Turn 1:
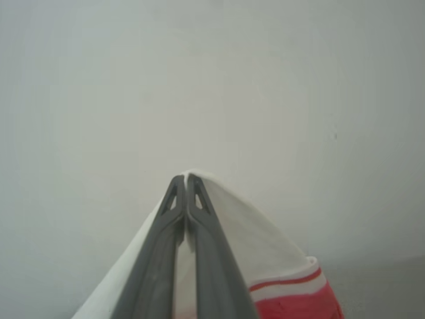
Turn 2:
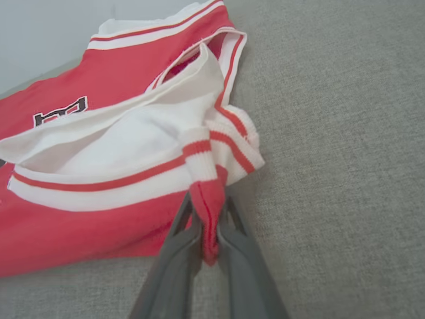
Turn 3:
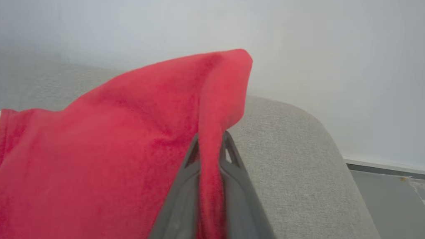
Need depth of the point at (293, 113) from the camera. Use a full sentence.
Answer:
Along the camera's viewing axis, the point at (293, 113) is 33.8 centimetres out.
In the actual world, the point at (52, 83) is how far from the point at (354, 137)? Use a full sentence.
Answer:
The estimated distance from the point at (354, 137) to the point at (52, 83) is 65.8 centimetres.
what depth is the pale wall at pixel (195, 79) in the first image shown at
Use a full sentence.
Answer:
The z-distance from the camera to the pale wall at pixel (195, 79) in the first image shown is 43.0 centimetres.
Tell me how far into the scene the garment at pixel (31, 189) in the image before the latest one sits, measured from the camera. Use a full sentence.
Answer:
The range from the camera to the garment at pixel (31, 189) in the image before the latest one is 16.0 centimetres.
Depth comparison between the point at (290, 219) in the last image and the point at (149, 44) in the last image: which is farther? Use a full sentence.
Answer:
Of the point at (290, 219) in the last image and the point at (149, 44) in the last image, the one sitting further away is the point at (149, 44) in the last image.
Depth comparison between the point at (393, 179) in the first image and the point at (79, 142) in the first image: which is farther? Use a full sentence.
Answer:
Of the pair the point at (393, 179) in the first image and the point at (79, 142) in the first image, the one farther out is the point at (79, 142) in the first image.
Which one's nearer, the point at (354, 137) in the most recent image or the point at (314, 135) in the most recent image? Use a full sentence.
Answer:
Of the point at (354, 137) in the most recent image and the point at (314, 135) in the most recent image, nearest the camera position is the point at (314, 135) in the most recent image.
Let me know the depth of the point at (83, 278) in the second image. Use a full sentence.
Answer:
Relative to the camera, the point at (83, 278) in the second image sits at a depth of 14.5 centimetres.
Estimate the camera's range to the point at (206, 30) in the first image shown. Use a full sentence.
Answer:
The camera depth at the point at (206, 30) in the first image shown is 40.0 centimetres.
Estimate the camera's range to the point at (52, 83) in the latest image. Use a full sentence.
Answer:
The distance from the camera to the point at (52, 83) in the latest image is 25.6 centimetres.
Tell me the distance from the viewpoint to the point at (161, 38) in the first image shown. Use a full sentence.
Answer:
The image puts the point at (161, 38) in the first image shown at a depth of 41.0 centimetres.
